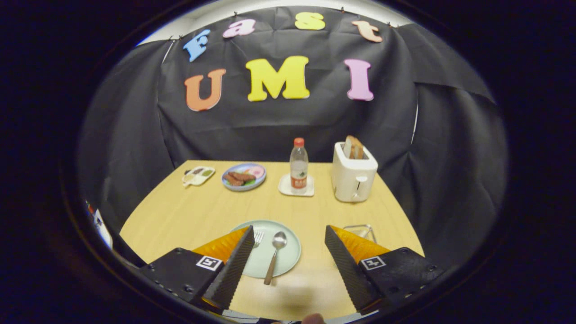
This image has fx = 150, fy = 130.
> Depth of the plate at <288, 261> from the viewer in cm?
26.9
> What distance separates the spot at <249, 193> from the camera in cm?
53.6
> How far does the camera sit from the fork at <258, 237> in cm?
34.1
